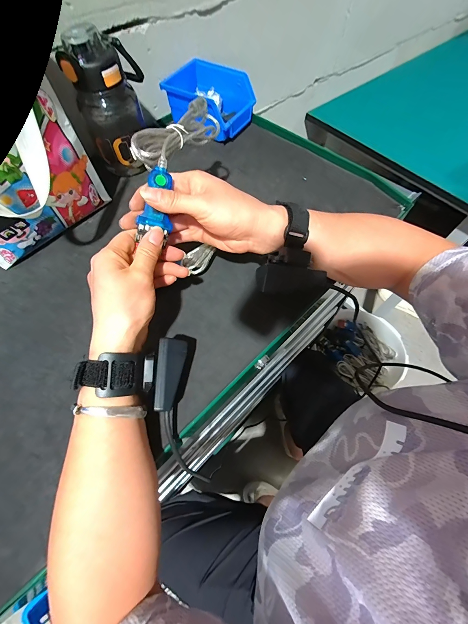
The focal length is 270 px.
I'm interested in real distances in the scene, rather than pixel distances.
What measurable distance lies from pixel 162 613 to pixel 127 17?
2.365ft

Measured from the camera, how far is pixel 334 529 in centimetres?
19.2

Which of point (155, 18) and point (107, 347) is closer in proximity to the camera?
point (107, 347)

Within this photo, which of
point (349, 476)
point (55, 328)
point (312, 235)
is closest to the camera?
point (349, 476)

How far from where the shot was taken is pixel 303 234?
0.932 ft

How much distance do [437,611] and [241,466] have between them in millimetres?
961

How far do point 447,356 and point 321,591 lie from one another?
0.248m

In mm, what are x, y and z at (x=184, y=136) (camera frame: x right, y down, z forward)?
(-57, -200, 308)

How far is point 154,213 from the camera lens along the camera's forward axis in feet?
0.896

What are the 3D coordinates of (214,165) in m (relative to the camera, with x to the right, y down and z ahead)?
(-0.036, -0.259, 0.479)

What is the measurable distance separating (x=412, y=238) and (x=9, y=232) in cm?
49.7

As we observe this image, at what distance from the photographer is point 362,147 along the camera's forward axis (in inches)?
27.95

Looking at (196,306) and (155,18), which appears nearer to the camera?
(196,306)

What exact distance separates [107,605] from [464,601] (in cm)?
21.2

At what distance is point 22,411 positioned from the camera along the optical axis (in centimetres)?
27.8

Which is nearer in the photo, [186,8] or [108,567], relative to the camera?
[108,567]

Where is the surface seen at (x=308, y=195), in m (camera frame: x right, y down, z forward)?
(0.119, -0.187, 0.438)

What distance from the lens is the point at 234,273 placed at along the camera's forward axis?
14.30 inches

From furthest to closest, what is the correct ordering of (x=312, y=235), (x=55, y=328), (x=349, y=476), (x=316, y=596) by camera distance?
(x=55, y=328) > (x=312, y=235) > (x=349, y=476) > (x=316, y=596)

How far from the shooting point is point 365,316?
951mm

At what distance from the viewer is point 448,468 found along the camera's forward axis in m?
0.188

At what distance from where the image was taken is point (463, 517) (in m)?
0.158

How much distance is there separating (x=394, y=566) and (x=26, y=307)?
0.439 m
